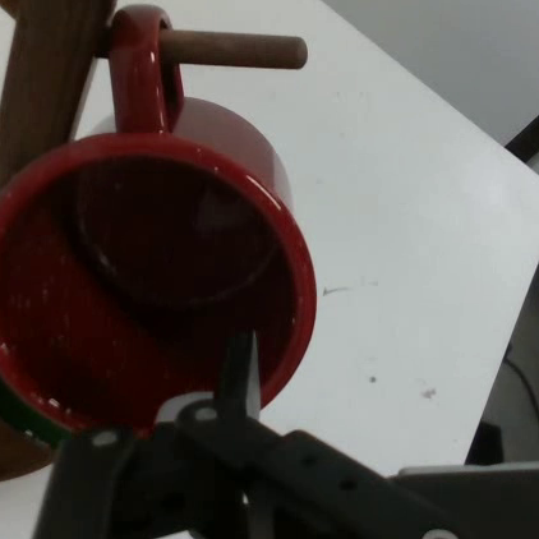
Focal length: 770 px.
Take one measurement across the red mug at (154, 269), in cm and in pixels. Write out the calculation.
Physical size ≈ 12.0 cm
Opposite edges: (57, 421), (249, 124)
Size in the image = √((249 − 57)² + (421 − 124)²) = 354 px
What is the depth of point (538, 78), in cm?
111.6
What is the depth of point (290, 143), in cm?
61.3
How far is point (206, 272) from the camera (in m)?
0.314
